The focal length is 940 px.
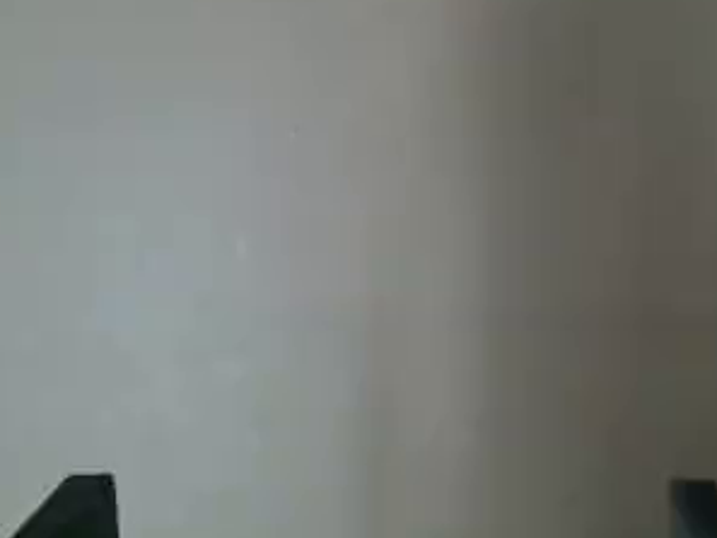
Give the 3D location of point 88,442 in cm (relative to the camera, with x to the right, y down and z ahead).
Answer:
(-16.2, 10.4, 59.5)

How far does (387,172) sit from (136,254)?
0.156 meters

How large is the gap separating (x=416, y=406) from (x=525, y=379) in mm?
69

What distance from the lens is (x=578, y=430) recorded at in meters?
0.584

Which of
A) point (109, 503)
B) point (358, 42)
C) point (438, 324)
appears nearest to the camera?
point (109, 503)

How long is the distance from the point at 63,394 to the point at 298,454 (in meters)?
0.145

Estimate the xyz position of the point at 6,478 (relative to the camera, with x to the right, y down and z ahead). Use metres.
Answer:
(-0.212, 0.126, 0.602)

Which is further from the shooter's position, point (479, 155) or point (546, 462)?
point (546, 462)

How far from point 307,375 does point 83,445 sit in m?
0.143

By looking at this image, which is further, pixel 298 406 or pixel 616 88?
pixel 298 406

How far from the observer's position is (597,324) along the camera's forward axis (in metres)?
0.569

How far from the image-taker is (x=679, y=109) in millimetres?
538

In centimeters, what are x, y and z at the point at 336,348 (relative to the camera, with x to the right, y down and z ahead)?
(-1.2, 4.7, 57.7)

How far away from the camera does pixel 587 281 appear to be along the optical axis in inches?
22.15

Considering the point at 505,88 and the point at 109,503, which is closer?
the point at 109,503

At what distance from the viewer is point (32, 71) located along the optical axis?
54.7 cm

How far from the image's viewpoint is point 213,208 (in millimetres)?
561

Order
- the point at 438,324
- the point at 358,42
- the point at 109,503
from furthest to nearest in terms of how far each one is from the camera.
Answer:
1. the point at 438,324
2. the point at 358,42
3. the point at 109,503

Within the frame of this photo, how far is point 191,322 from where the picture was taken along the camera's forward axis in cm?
57.6

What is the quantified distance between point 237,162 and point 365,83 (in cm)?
8.8

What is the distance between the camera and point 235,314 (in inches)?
22.61

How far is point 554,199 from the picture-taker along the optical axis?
0.552 metres

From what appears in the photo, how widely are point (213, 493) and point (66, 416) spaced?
0.100 metres
